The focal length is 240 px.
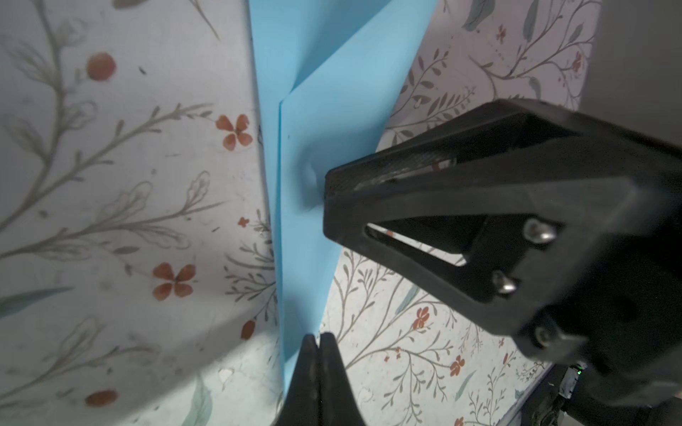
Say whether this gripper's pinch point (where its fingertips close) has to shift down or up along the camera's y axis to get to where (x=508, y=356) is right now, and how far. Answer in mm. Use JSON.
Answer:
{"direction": "down", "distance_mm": 85}

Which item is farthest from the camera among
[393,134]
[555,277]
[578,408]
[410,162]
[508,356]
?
[578,408]

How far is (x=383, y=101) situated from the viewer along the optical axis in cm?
11.6

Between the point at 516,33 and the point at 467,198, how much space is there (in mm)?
167

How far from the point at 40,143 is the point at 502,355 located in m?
0.339

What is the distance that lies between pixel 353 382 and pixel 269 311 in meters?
0.073

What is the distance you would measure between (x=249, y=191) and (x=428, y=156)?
0.071 m

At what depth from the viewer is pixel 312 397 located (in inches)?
2.51

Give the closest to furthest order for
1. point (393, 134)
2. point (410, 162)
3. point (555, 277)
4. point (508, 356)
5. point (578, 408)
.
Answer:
point (555, 277), point (410, 162), point (393, 134), point (508, 356), point (578, 408)

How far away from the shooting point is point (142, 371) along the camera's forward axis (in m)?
0.085

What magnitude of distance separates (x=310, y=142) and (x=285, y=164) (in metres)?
0.014

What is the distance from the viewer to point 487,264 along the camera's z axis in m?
0.086

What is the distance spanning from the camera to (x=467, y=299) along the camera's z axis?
86 mm

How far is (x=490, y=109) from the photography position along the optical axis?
0.096 m

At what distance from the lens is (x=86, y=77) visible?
0.218ft

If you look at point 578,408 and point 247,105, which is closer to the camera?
point 247,105

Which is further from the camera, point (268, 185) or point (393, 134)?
point (393, 134)

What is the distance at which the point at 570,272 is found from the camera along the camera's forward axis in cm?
6.8

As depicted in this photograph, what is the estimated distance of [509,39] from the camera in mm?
156

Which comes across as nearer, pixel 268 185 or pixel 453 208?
pixel 453 208

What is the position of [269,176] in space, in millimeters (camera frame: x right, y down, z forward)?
(-20, -13, 95)

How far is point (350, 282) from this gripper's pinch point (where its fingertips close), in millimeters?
38

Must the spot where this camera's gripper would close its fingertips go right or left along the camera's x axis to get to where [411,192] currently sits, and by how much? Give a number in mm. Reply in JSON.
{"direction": "right", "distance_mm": 29}

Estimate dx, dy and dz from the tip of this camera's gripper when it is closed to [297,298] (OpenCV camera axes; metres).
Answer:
(-0.010, -0.014, 0.014)

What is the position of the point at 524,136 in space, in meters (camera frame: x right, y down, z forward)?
(0.076, -0.026, 0.089)

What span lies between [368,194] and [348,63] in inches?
2.31

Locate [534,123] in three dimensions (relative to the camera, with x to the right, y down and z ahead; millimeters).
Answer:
(77, -30, 86)
